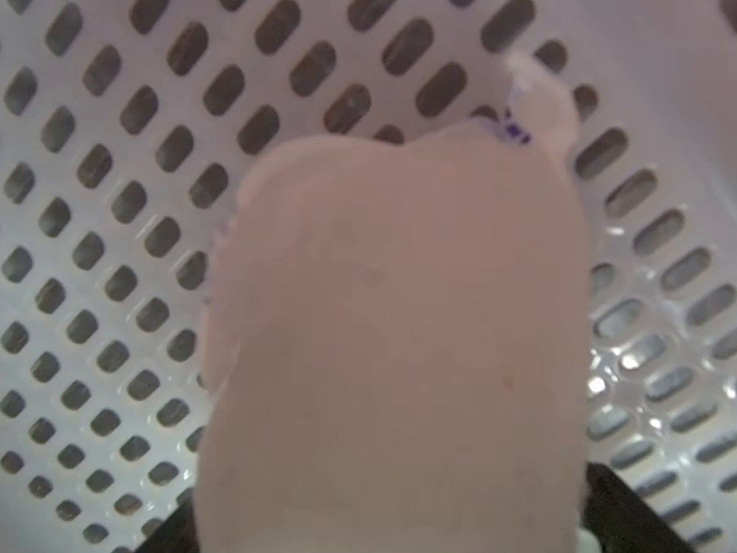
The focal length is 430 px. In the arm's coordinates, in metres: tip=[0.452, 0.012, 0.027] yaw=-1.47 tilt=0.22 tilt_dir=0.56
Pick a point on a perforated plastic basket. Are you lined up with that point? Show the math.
Perforated plastic basket: at (67, 139)
Spot straight below the gripper: (412, 454)
Offset right in the picture: about -0.075 m
Offset up in the picture: about 0.070 m
Picture right, in the arm's axes = (cos(yaw), sin(yaw)) = (cos(-1.47), sin(-1.47)) = (0.101, -0.995)
Picture up, in the arm's axes = (-sin(yaw), cos(yaw)) = (0.995, 0.101)
Move = offset right * picture right + offset up * picture up = -0.075 * (0.101, -0.995) + 0.070 * (0.995, 0.101) = (0.062, 0.082) m
Goal = tip + move = (0.452, 0.012) + (0.062, 0.082) = (0.514, 0.094) m
Distance to move = sqrt(0.062^2 + 0.082^2) = 0.103 m
Lined up (within 0.02 m)? 0.103 >= 0.02, so no
